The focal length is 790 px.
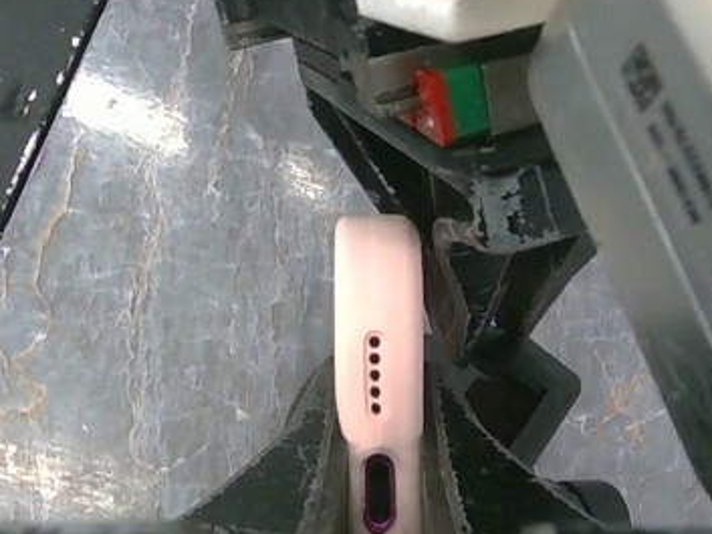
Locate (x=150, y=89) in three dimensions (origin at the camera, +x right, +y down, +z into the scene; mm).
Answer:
(-94, -81, 369)

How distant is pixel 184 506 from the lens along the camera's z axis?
1.148ft

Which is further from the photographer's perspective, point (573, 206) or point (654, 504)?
point (654, 504)

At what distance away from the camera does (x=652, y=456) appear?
387 mm

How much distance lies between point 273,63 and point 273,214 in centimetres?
7.3

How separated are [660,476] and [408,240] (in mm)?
332

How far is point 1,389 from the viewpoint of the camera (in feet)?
1.128

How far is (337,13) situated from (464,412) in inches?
2.41

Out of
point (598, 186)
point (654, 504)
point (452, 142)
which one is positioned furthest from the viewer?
point (654, 504)

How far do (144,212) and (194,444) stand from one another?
0.106 meters

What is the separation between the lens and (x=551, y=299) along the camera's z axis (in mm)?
182

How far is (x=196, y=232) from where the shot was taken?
0.364m

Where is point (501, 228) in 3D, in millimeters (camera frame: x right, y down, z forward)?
(17, -4, 89)

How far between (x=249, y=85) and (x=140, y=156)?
0.198 ft

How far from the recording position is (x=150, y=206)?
0.362 metres

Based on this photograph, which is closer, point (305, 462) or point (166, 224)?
point (305, 462)

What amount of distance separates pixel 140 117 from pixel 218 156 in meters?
0.039

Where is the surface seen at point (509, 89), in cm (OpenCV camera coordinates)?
(1.5, -1.8, 7.8)

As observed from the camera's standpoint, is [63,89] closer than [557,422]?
No

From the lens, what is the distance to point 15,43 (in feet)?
1.180

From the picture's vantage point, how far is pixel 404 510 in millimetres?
103

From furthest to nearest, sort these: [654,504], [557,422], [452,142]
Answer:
[654,504], [557,422], [452,142]

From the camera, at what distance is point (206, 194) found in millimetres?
367
